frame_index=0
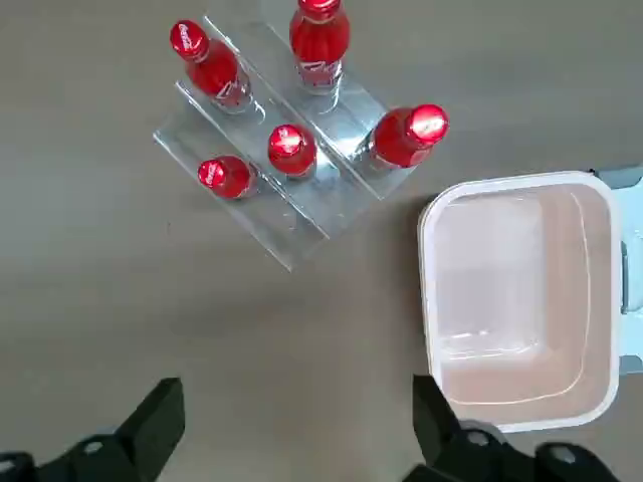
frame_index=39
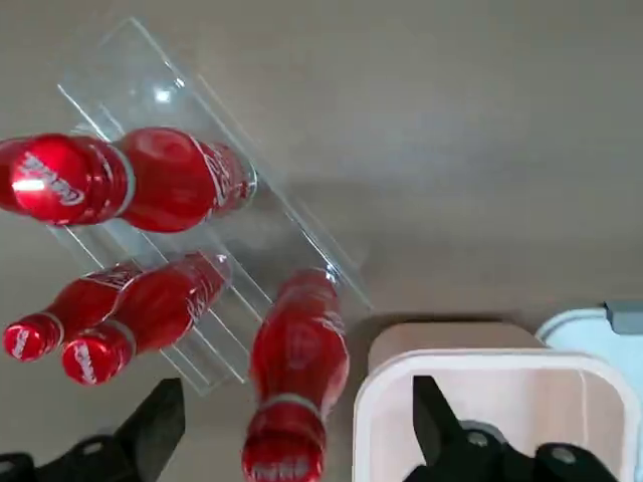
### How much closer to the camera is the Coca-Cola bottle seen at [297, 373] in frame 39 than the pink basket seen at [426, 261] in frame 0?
0.313 m

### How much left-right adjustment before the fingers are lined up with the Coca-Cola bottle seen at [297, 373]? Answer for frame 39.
Left 0.002 m

